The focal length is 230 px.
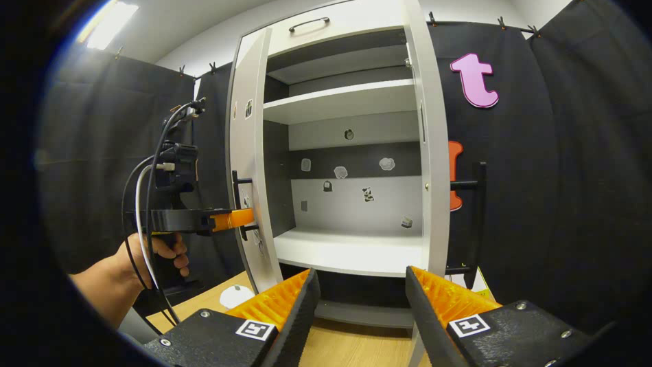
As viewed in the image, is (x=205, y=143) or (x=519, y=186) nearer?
(x=519, y=186)

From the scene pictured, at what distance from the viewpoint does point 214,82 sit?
3.682 feet

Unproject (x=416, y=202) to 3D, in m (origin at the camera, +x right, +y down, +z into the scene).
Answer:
(0.258, 0.065, 0.594)

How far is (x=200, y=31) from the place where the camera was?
1.468m

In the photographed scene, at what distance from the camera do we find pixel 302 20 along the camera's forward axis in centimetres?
43.6

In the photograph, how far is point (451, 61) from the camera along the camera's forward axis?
0.693 metres

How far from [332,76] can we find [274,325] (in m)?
0.751

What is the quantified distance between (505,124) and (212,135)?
1465 millimetres

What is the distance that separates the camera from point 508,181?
0.645 meters

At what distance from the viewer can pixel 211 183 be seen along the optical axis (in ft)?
3.850

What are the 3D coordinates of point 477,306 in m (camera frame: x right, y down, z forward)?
(0.070, 0.072, 0.073)

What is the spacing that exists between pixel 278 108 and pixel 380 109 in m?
0.272

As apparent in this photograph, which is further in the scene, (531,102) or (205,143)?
(205,143)

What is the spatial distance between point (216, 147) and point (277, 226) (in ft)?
2.422

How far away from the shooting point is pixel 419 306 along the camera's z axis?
3.80 inches

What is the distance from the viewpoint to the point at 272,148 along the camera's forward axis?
0.679 meters

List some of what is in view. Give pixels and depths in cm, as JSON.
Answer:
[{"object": "shoe cabinet", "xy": [346, 44], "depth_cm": 44.0}]

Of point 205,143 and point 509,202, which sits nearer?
point 509,202
